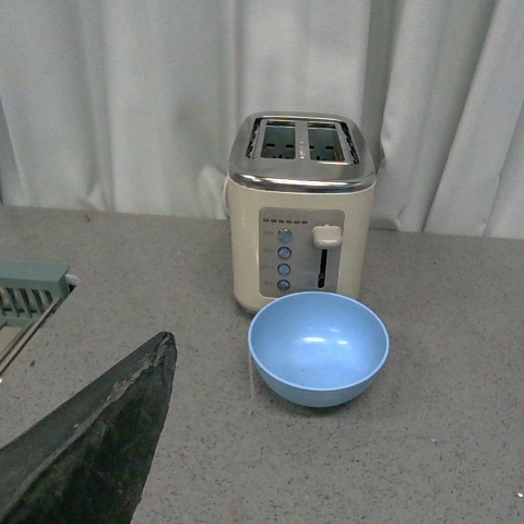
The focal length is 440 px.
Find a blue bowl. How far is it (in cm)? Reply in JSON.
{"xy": [319, 347], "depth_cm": 47.7}
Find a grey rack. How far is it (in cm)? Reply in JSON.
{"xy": [8, 300], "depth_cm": 59.6}
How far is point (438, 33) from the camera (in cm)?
55.9
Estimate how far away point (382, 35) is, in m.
0.587
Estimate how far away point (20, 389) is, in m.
0.420
